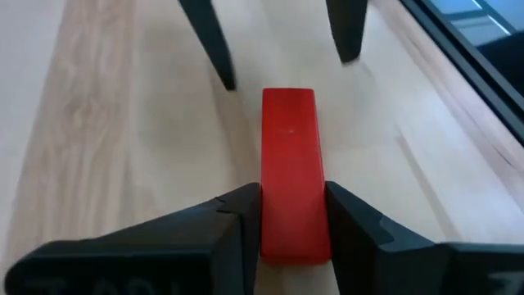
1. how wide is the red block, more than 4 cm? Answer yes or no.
No
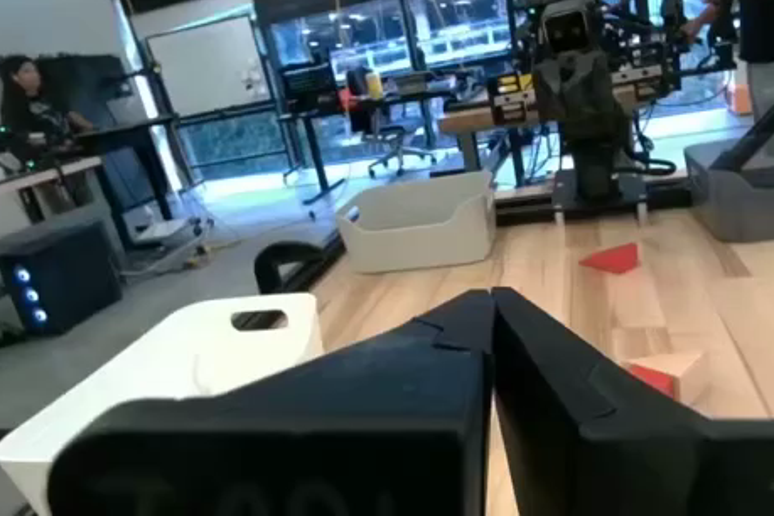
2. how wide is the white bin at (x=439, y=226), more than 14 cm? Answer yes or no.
Yes
